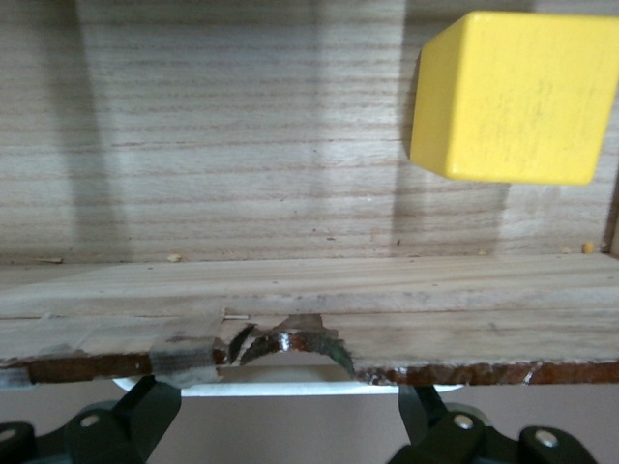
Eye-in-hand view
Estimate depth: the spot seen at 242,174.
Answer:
about 17.9 centimeters
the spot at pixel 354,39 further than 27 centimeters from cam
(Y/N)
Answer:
N
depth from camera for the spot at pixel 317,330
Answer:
about 11.7 centimeters
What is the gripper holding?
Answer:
The gripper doesn't appear to be holding anything.
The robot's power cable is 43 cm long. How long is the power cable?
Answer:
43 cm
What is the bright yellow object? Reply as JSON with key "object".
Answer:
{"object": "block"}
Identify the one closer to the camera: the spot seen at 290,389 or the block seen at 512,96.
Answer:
the block
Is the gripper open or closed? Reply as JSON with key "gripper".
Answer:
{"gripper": "open"}
